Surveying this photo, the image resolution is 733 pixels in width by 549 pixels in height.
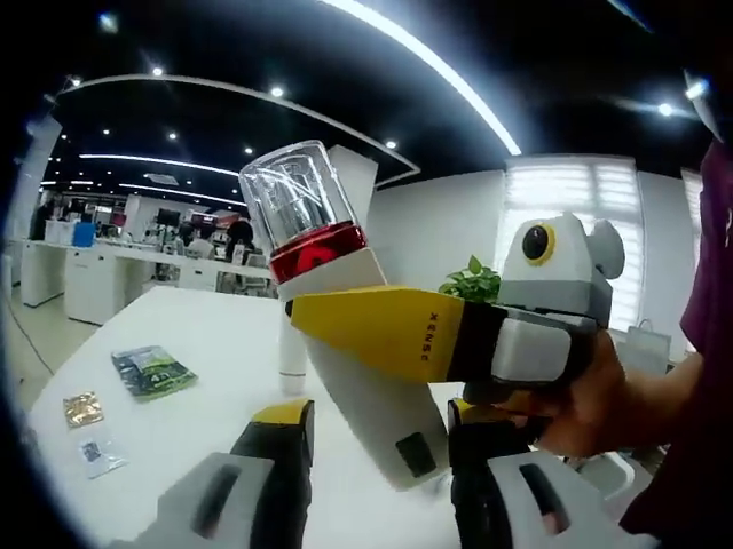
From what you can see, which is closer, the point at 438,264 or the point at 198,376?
the point at 198,376

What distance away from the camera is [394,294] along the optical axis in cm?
6.6

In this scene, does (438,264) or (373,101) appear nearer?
(373,101)

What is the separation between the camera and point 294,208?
0.275 feet

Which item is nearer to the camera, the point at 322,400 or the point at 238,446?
the point at 238,446

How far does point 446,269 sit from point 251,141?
3543 mm

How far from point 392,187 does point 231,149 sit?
296.2 centimetres

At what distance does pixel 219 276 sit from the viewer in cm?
201.5

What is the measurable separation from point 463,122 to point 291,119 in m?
2.127

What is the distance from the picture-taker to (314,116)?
2.170 meters

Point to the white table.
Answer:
(172, 423)

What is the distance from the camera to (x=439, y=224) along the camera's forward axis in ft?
10.069

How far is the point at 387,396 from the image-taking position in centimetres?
8.1

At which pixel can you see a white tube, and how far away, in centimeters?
[292, 355], 31.9 centimeters

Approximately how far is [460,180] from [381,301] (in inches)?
132.43

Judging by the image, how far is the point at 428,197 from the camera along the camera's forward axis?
10.720ft

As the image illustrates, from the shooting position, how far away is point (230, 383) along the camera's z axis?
0.976 feet

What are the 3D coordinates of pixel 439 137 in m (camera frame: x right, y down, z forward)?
(0.755, -1.859, 2.464)

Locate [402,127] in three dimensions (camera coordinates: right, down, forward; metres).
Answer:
(0.303, -1.945, 2.414)
